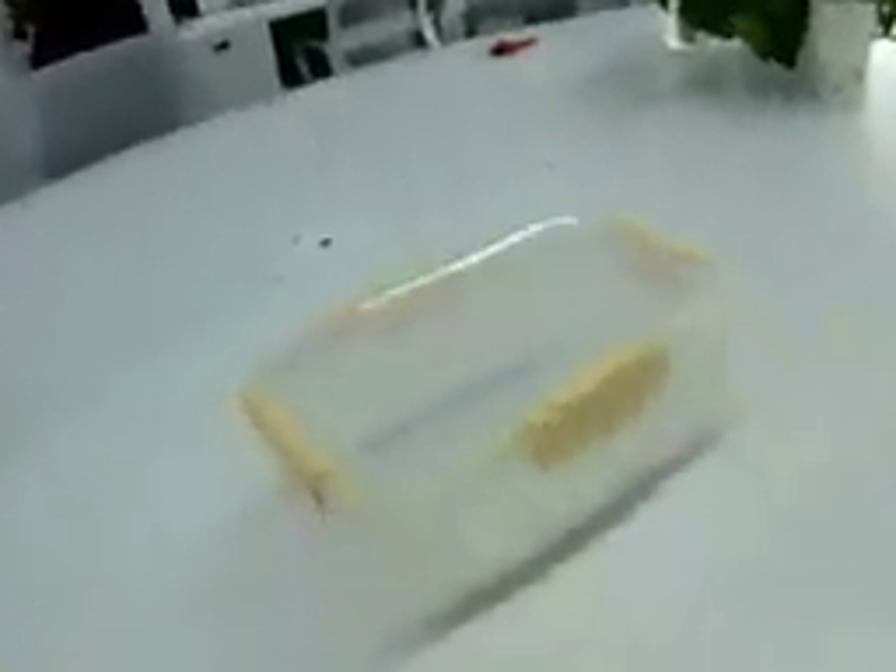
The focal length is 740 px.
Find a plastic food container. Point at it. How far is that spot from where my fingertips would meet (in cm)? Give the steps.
Where the fingertips would meet: pixel (546, 639), depth ~ 12.4 cm
Plastic food container: pixel (491, 404), depth ~ 35.4 cm
Ahead = object depth - fingertip depth = 35.4 - 12.4 = 23.0 cm
Right of the fingertips ~ -3.1 cm
Down from the fingertips ~ -2.6 cm
Total distance = sqrt(ahead**2 + right**2 + down**2) = sqrt(23.0**2 + (-3.1)**2 + (-2.6)**2) = 23.4 cm
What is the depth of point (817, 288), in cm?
41.8
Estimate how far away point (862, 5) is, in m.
0.67
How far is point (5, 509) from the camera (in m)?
0.31
